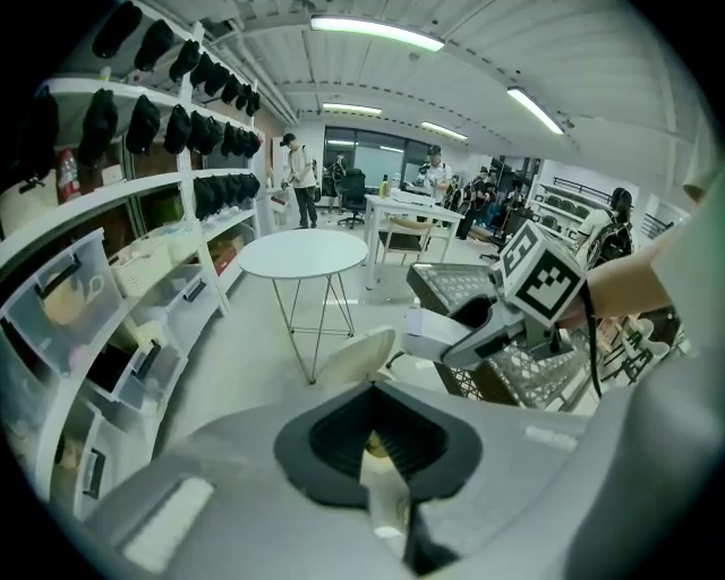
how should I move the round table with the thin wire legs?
Clear it, then lift it level with both hands
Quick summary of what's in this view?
A fisheye wrist view of a white workshop-like room with shelves of black caps and plastic bins on the left, a round table in the middle, several people in the back, and a hand holding a gripper with a marker cube on the right.
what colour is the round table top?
White
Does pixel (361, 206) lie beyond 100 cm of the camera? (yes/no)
Yes.
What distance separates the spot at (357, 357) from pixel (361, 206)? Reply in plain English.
The distance from the spot at (357, 357) to pixel (361, 206) is 327.2 cm.
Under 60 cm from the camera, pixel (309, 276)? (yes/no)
Yes.
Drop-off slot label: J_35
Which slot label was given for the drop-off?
J_35
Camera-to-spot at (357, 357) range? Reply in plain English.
The spot at (357, 357) lies at roughly 37.7 cm from the camera.
